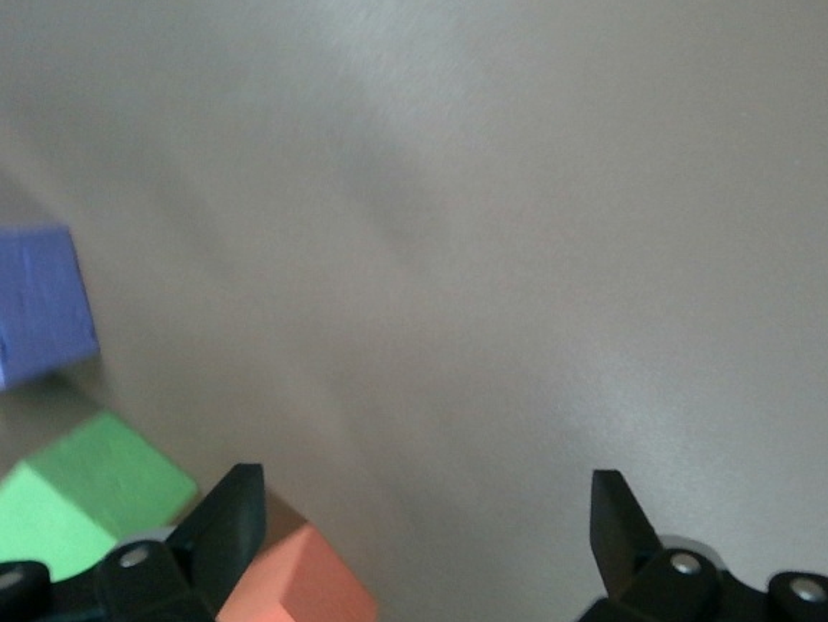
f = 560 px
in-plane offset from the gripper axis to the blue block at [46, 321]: left: 0.174m / up: 0.040m
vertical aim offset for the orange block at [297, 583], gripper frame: down: 0.080m
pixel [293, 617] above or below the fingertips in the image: below
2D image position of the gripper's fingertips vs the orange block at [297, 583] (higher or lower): higher
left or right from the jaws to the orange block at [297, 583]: left
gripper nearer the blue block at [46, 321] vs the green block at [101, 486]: the green block
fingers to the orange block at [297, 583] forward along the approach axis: 0.080m
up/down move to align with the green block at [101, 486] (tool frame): down: 0.032m
